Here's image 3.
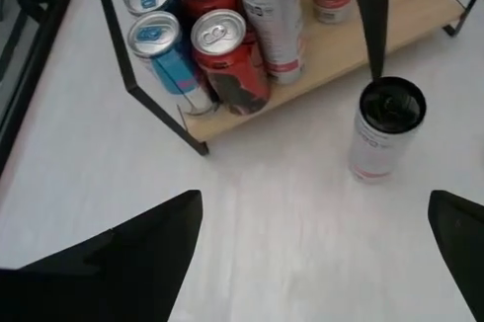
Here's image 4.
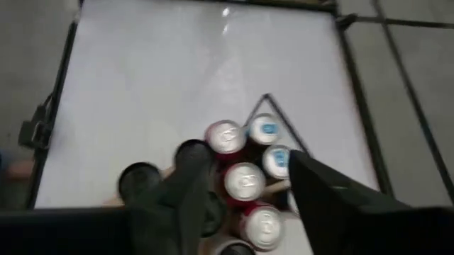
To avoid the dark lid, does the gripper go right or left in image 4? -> Right
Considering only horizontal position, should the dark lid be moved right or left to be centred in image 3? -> Left
